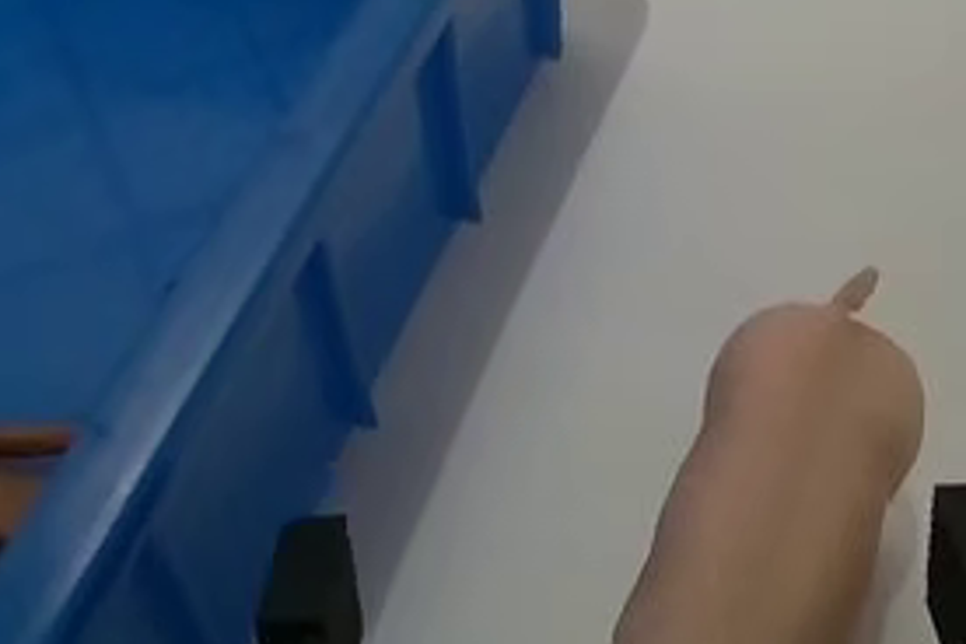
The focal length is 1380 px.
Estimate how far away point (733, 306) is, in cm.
24.4
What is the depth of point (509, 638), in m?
0.205
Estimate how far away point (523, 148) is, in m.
0.269
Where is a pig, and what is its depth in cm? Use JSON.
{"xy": [736, 628], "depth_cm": 15.7}
